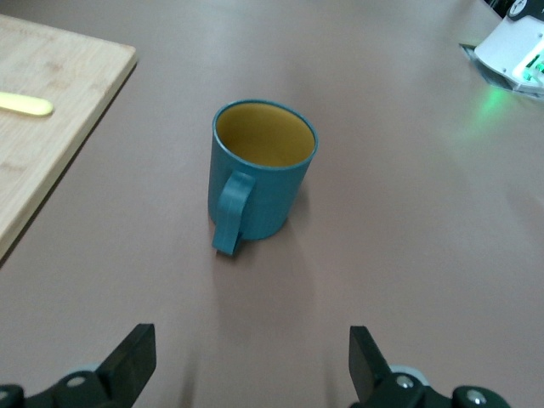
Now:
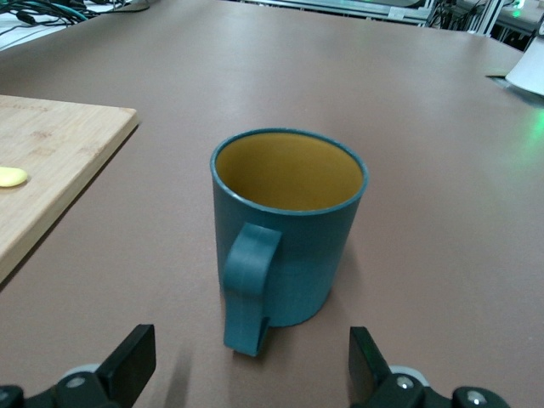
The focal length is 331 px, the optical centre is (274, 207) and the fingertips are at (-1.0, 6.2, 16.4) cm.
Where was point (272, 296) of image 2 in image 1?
[246, 219]
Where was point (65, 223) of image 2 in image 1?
[82, 156]
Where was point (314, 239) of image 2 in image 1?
[277, 184]
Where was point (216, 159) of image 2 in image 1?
[216, 121]
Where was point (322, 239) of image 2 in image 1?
[282, 184]
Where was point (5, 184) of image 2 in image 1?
[36, 112]
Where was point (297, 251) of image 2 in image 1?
[265, 191]
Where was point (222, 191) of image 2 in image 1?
[219, 147]
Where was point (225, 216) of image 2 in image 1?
[220, 163]
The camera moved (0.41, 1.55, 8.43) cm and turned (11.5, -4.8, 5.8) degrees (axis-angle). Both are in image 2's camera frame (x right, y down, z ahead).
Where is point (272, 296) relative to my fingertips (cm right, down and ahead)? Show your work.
In image 1: (246, 219)
Lens distortion: small
Without the rotation = (246, 219) rotated by (-11.5, 4.8, -5.8) degrees = (278, 288)
Shift in y = 288 − 296 = -8 px, too small to triangulate
Depth by eye ≈ 17.5 cm
Right of the camera = (x − centre x) × depth ÷ focal length = (272 − 274) × 17.5 ÷ 331 = -0.1 cm
Down from the camera = (y − centre y) × depth ÷ focal length = (296 − 207) × 17.5 ÷ 331 = 4.7 cm
Offset = (right, down, depth) − fingertips = (-0.1, 4.7, 17.5) − (-1.0, 6.2, 16.4) = (0.9, -1.5, 1.1) cm
Would closing now pinch that exact spot? maybe
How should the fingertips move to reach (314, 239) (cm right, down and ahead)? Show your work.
In image 1: (277, 184)
Lens distortion: small
Without the rotation = (277, 184) rotated by (-11.5, 4.8, -5.8) degrees = (306, 249)
Shift in y = 249 − 239 = 10 px
Pixels from centre = 249 − 207 = 42 px
Depth = (focal length × move down − pixels from centre × move ahead) ÷ shift = (331 × 1.55 − 42 × 8.43) ÷ 10 = (513.05 − 354.06) ÷ 10 = 158.99 ÷ 10 = 15.9 cm
Right of the camera = (x − centre x) × depth ÷ focal length = (314 − 274) × 15.9 ÷ 331 = 1.9 cm
Down from the camera = (y − centre y) × depth ÷ focal length = (239 − 207) × 15.9 ÷ 331 = 1.5 cm
Offset = (right, down, depth) − fingertips = (1.9, 1.5, 15.9) − (-1.0, 6.2, 16.4) = (2.9, -4.7, -0.5) cm
Would closing now pinch that exact spot? no
